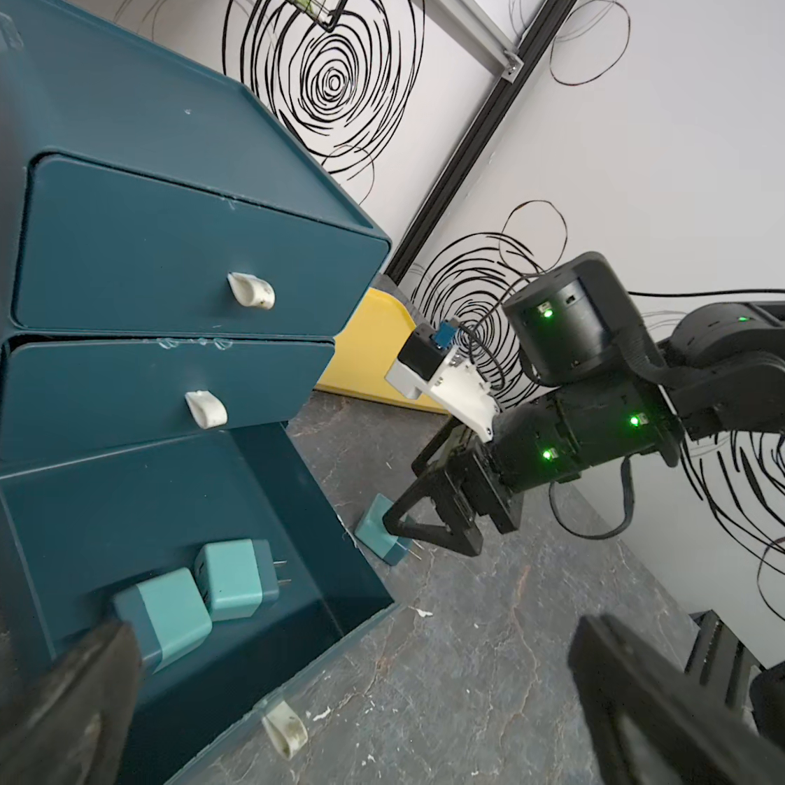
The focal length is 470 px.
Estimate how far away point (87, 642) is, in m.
0.083
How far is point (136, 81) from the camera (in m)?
0.255
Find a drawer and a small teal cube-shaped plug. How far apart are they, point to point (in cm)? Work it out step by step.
Drawer: at (132, 244), depth ≈ 19.0 cm
Small teal cube-shaped plug: at (235, 567), depth ≈ 30.2 cm
Offset in the image plane ≈ 16.7 cm
Depth offset = 30.2 − 19.0 = 11.2 cm
Distance = √(offset in the image plane² + depth offset²) = √(16.7² + 11.2²) = 20.1 cm
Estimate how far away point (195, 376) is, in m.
0.260
